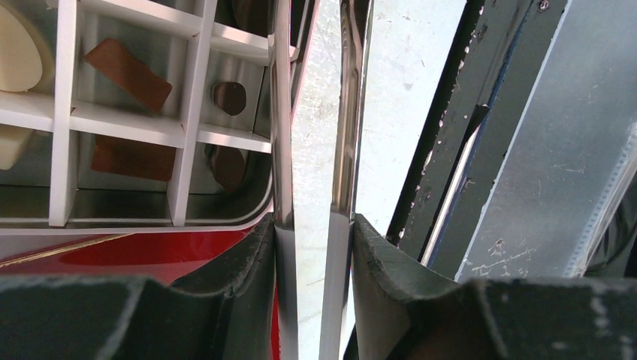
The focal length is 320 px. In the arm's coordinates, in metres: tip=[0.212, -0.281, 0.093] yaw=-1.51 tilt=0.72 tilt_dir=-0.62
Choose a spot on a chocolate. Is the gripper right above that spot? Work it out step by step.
Chocolate: pixel (109, 58)
Going straight down, the gripper lands at: (272, 184)
Error right in the picture ~ -0.072 m
Error up in the picture ~ 0.070 m
Picture right, in the arm's axes = (cos(yaw), sin(yaw)) = (cos(-1.51), sin(-1.51)) = (0.061, -0.998)
Picture up, in the arm's axes = (-sin(yaw), cos(yaw)) = (0.998, 0.061)
Move = error right * picture right + error up * picture up = -0.072 * (0.061, -0.998) + 0.070 * (0.998, 0.061) = (0.065, 0.076) m
New position = tip + move = (0.212, -0.281) + (0.065, 0.076) = (0.277, -0.205) m
Length of the move = sqrt(0.065**2 + 0.076**2) = 0.100 m
Lined up (within 0.02 m)? 0.100 >= 0.02, so no
